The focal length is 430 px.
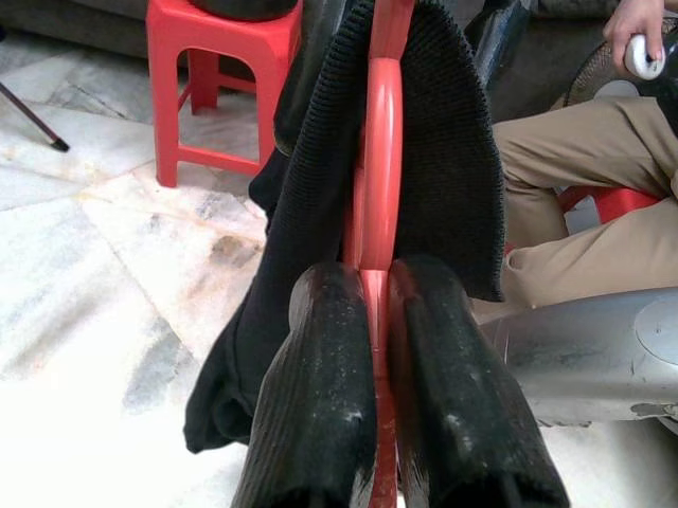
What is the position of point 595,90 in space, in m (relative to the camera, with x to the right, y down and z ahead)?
(0.637, -0.416, 1.072)

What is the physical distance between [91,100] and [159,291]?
650 millimetres

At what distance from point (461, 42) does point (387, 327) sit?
6.1cm

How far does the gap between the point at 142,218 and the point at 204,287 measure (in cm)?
23.7

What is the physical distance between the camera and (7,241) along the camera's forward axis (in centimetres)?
90.3

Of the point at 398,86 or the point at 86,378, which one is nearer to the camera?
the point at 398,86

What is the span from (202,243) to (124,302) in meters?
0.211

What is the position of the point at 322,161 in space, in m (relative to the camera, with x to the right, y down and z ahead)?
(-0.005, -0.024, 0.108)

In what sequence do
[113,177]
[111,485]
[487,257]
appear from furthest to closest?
1. [113,177]
2. [111,485]
3. [487,257]

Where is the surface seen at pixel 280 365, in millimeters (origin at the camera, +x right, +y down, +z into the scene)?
(-9, 17, 64)

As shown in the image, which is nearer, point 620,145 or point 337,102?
point 337,102

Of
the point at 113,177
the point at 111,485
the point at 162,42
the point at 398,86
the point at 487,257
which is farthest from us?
the point at 113,177

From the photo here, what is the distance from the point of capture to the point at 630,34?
659 millimetres

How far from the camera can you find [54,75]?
120.0cm

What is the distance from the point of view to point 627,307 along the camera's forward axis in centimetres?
28.8

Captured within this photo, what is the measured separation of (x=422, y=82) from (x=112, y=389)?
0.865m

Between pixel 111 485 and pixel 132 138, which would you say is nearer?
pixel 111 485

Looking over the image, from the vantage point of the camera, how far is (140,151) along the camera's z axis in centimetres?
110.5

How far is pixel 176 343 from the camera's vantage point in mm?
853

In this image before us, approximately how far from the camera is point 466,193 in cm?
11.0

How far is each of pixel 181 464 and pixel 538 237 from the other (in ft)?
2.598

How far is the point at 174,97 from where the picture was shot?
90.2cm

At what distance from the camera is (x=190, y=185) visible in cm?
108.3
